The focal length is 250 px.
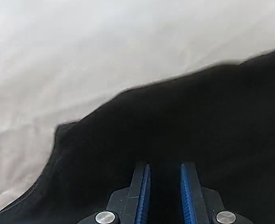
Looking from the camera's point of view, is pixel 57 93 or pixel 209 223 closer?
pixel 209 223

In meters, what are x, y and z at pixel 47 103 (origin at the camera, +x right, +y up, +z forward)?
(-0.084, 0.007, 0.220)

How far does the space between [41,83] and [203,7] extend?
22.2 centimetres

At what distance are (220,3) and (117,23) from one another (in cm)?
15.1

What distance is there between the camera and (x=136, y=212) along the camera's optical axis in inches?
3.30

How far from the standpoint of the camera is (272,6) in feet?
1.051

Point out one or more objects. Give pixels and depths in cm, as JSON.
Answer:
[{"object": "white bed", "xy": [91, 7], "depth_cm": 28.7}]

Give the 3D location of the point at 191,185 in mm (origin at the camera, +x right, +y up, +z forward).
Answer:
(22, -31, 100)

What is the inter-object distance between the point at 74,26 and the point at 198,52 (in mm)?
144

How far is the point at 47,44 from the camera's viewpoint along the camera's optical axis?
10.06 inches

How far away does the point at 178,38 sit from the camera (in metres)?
0.268

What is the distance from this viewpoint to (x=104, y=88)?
0.231 meters

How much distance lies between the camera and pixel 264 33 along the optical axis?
28.5cm

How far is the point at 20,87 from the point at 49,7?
12.4 cm

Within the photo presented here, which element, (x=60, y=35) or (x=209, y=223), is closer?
(x=209, y=223)

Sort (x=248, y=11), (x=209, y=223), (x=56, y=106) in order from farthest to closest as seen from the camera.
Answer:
(x=248, y=11)
(x=56, y=106)
(x=209, y=223)

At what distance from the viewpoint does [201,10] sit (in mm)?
297

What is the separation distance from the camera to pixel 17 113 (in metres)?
0.213
